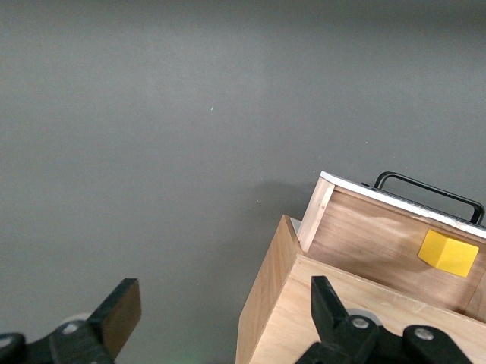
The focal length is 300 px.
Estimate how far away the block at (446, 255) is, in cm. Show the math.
True size ≈ 5.1 cm
Edge pixels: (441, 270), (453, 238)
Size in the image = √((453 - 441)² + (270 - 238)²) = 34 px
Distance = focal length × true size / size in the image = 300 × 5.1 / 34 = 45.0 cm
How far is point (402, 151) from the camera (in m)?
0.570
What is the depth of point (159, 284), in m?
0.639
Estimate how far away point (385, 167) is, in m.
0.577
